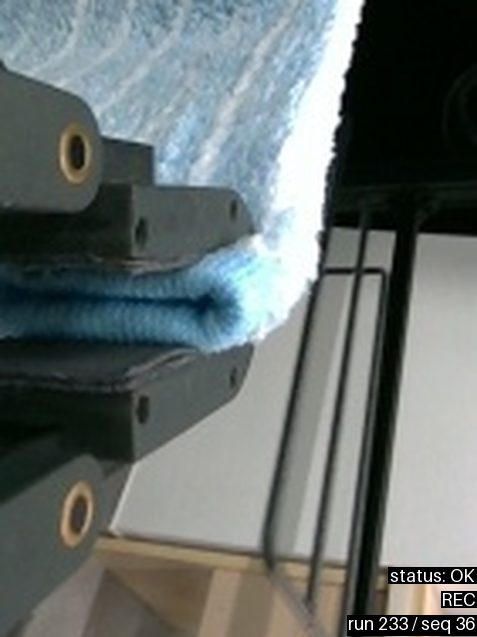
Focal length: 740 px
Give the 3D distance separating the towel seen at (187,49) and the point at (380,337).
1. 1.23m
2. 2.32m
1
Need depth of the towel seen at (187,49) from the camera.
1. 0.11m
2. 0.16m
2
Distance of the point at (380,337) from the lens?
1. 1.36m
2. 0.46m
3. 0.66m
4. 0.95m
1
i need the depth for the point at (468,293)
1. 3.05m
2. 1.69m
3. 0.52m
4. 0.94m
2
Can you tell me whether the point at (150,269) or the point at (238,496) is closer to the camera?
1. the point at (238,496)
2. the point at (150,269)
2
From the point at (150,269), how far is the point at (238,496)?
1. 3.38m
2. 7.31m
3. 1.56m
3
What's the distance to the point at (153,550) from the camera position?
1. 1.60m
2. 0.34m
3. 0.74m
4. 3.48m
1
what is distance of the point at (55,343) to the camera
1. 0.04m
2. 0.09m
2
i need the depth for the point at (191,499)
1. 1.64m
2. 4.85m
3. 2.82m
1
